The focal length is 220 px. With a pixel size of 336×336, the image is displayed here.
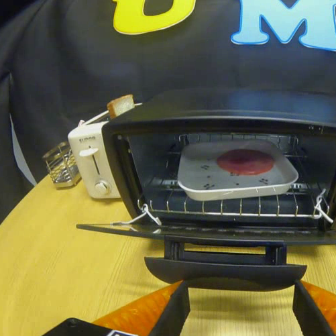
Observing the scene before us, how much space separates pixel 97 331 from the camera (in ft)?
0.22

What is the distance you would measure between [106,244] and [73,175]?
26.5 cm

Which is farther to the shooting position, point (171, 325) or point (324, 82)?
point (324, 82)

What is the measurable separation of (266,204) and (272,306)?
0.13 m

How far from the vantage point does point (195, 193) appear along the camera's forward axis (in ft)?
0.78

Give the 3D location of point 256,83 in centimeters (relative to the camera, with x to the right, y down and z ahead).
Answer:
(23.8, -30.2, 58.7)

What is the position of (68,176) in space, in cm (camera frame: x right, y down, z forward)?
(-24.8, 1.3, 50.2)

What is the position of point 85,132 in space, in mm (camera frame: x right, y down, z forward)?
(-140, -68, 345)

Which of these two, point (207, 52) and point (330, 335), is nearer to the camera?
point (330, 335)

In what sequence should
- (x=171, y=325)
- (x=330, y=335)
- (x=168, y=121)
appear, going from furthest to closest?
(x=168, y=121) > (x=171, y=325) > (x=330, y=335)

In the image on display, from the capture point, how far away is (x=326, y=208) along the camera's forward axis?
0.620ft

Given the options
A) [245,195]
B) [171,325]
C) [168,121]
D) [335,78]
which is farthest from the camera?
[335,78]

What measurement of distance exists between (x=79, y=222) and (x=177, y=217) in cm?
21.6

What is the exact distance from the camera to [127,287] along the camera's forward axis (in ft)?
0.74

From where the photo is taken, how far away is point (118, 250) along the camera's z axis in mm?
288

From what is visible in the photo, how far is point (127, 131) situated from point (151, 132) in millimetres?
25

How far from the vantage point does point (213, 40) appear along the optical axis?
0.56m

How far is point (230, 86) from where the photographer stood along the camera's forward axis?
61.3 centimetres

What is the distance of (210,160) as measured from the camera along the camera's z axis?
0.991 feet

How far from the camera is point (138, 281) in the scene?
0.765ft

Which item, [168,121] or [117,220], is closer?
[168,121]

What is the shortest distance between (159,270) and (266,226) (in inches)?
5.48

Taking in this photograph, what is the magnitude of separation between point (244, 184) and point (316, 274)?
15.3 cm
